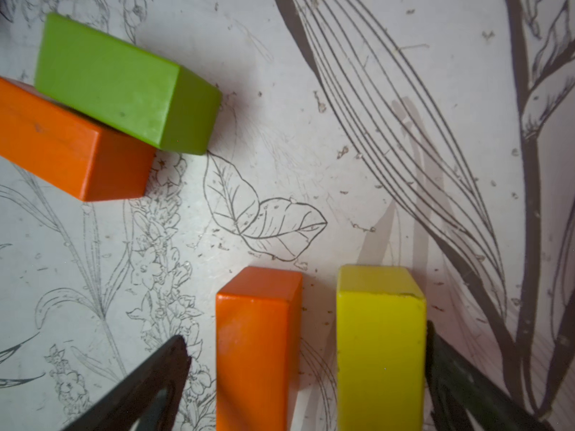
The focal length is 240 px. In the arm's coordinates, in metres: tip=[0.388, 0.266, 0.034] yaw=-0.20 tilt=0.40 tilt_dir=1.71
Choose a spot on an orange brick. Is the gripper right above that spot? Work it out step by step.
Orange brick: pixel (94, 162)
Going straight down, the gripper lands at: (311, 317)
Offset right in the picture ≈ -0.085 m
Offset up in the picture ≈ 0.067 m
Picture right, in the arm's axes = (cos(yaw), sin(yaw)) = (cos(-0.20), sin(-0.20)) = (0.980, -0.199)
Picture up, in the arm's axes = (-sin(yaw), cos(yaw)) = (0.199, 0.980)
Move = offset right · picture right + offset up · picture up = -0.085 · (0.980, -0.199) + 0.067 · (0.199, 0.980) = (-0.070, 0.083) m
New position = tip + move = (0.388, 0.266) + (-0.070, 0.083) = (0.318, 0.349) m
Distance to move = √((-0.070)² + 0.083²) = 0.109 m
Lined up (within 0.02 m)? 0.109 ≥ 0.02, so no
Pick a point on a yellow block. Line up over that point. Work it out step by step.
Yellow block: pixel (382, 302)
Going straight down, the gripper lands at: (311, 317)
Offset right in the picture ≈ 0.027 m
Offset up in the picture ≈ 0.023 m
Picture right, in the arm's axes = (cos(yaw), sin(yaw)) = (cos(-0.20), sin(-0.20)) = (0.980, -0.199)
Picture up, in the arm's axes = (-sin(yaw), cos(yaw)) = (0.199, 0.980)
Move = offset right · picture right + offset up · picture up = 0.027 · (0.980, -0.199) + 0.023 · (0.199, 0.980) = (0.031, 0.017) m
New position = tip + move = (0.388, 0.266) + (0.031, 0.017) = (0.419, 0.283) m
Distance to move = √(0.031² + 0.017²) = 0.035 m
Lined up to begin with (within 0.02 m)? 0.035 ≥ 0.02, so no
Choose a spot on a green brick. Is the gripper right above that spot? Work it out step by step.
Green brick: pixel (128, 87)
Going straight down, the gripper lands at: (311, 317)
Offset right in the picture ≈ -0.067 m
Offset up in the picture ≈ 0.093 m
Picture right, in the arm's axes = (cos(yaw), sin(yaw)) = (cos(-0.20), sin(-0.20)) = (0.980, -0.199)
Picture up, in the arm's axes = (-sin(yaw), cos(yaw)) = (0.199, 0.980)
Move = offset right · picture right + offset up · picture up = -0.067 · (0.980, -0.199) + 0.093 · (0.199, 0.980) = (-0.047, 0.104) m
New position = tip + move = (0.388, 0.266) + (-0.047, 0.104) = (0.341, 0.370) m
Distance to move = √((-0.047)² + 0.104²) = 0.114 m
Lined up (within 0.02 m)? 0.114 ≥ 0.02, so no
